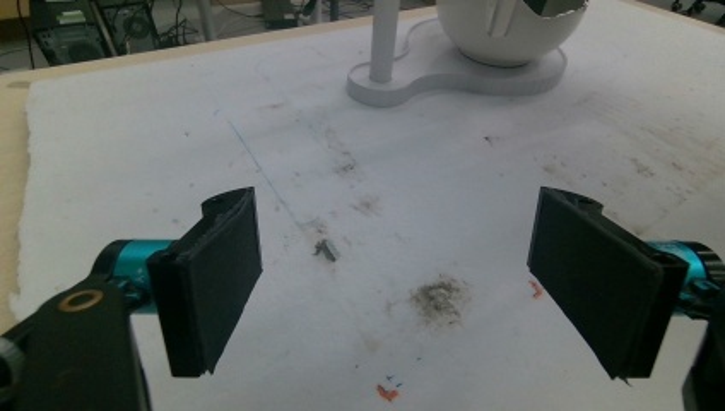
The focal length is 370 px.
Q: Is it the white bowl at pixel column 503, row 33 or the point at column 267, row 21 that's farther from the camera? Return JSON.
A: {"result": "point at column 267, row 21"}
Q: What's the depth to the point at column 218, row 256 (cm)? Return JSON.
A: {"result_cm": 7.9}
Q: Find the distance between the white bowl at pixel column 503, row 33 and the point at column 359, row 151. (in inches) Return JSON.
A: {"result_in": 6.6}
